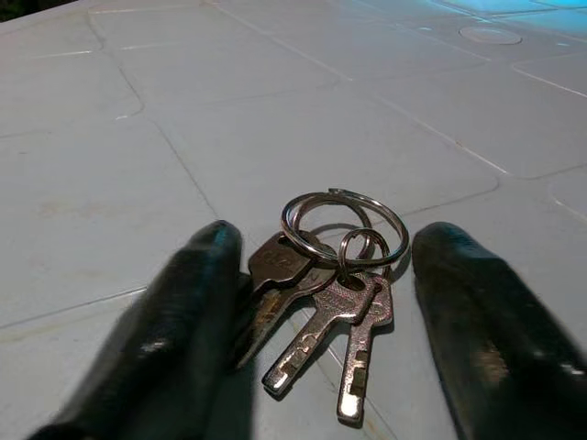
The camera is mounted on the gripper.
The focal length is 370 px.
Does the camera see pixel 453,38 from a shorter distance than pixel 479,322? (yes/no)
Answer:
No
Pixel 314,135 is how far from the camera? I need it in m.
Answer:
0.176
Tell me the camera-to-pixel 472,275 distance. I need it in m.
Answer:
0.072
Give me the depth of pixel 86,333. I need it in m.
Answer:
0.097
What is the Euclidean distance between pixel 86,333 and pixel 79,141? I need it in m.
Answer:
0.106
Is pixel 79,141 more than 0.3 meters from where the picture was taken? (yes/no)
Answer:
No
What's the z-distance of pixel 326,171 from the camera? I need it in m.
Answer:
0.153
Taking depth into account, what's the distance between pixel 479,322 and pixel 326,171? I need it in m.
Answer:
0.094
